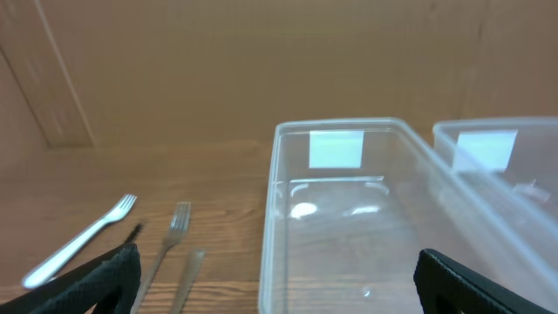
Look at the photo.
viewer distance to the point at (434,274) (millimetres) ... 85
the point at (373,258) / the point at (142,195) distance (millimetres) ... 354
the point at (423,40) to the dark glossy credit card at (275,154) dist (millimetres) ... not in the image
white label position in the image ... (336,148)
